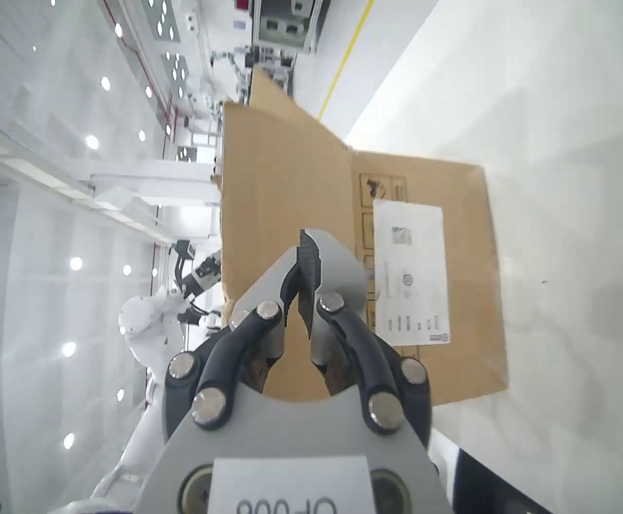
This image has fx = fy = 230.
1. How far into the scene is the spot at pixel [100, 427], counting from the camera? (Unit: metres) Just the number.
5.512
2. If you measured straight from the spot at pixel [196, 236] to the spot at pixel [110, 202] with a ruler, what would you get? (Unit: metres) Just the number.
2.467
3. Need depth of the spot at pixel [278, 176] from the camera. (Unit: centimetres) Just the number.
17.3
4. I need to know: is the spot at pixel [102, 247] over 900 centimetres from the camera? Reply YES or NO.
NO
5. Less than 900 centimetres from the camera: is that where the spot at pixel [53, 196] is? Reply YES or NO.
YES
